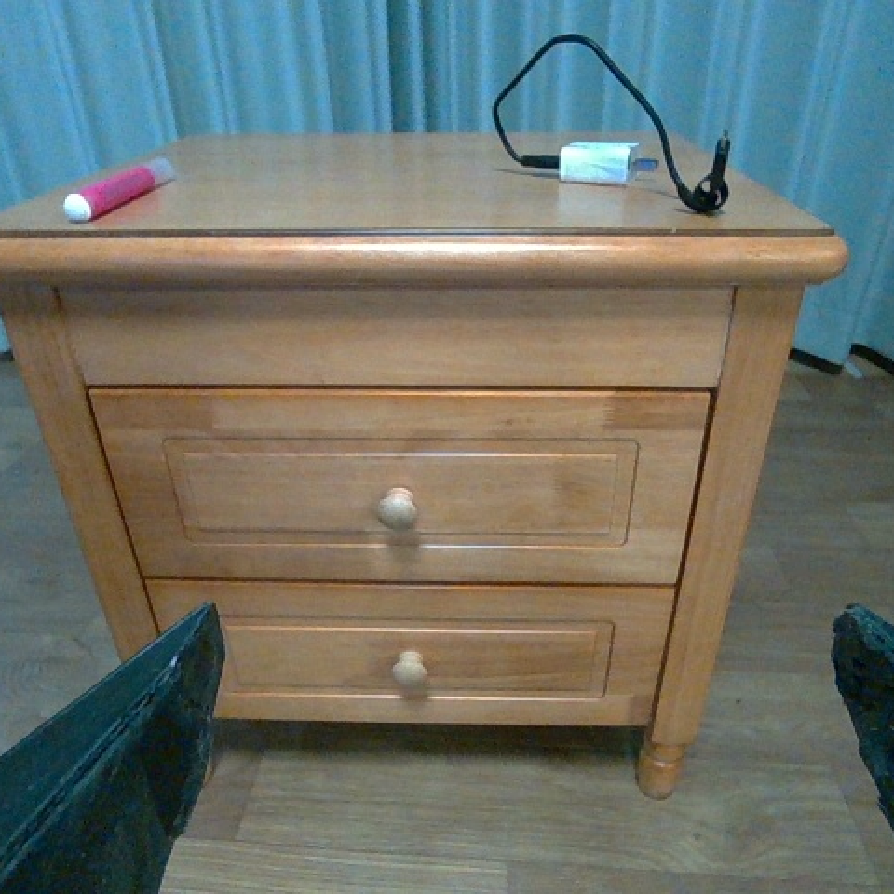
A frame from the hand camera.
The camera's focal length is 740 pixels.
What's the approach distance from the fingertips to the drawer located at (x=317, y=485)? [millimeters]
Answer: That'd be 322 mm.
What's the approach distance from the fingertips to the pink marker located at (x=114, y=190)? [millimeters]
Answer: That'd be 386 mm.
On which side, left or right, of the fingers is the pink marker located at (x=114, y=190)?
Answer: Pretty sure it's left.
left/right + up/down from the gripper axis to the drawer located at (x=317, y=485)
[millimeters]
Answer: Shift 95 mm left and 182 mm down.
